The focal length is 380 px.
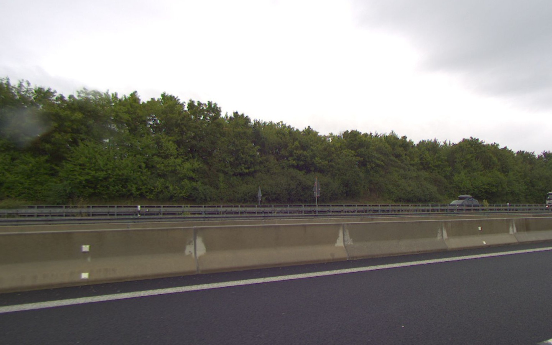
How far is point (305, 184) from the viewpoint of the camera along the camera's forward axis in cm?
5141

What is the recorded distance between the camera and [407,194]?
2383 inches

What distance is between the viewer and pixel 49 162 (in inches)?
1567

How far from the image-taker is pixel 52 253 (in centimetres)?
593

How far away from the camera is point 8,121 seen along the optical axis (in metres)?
40.6

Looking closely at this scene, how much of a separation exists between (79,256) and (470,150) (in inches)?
3075

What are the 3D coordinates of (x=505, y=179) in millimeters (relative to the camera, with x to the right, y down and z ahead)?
(46848, 1301, 75308)

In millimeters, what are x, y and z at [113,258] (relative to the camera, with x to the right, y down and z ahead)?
(-2695, 1375, 6336)

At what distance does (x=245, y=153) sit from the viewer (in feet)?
162

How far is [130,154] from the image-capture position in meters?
41.9

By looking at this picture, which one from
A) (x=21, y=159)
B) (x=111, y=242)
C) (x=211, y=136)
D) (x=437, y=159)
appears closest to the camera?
(x=111, y=242)

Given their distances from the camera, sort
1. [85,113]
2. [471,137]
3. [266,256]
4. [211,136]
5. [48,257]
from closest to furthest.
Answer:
[48,257] → [266,256] → [85,113] → [211,136] → [471,137]

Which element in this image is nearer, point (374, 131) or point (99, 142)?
point (99, 142)

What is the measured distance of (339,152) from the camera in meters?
58.2

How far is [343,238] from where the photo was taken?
8709 mm

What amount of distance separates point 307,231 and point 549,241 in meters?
9.01

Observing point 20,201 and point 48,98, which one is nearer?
point 20,201

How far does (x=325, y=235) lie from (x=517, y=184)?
82013 mm

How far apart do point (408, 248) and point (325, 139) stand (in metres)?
49.9

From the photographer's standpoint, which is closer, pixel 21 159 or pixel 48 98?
pixel 21 159

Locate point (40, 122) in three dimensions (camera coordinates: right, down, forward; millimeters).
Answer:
(-23553, -4711, 39166)

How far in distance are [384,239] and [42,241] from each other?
7.18 m

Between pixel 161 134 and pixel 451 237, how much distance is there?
40.6 meters
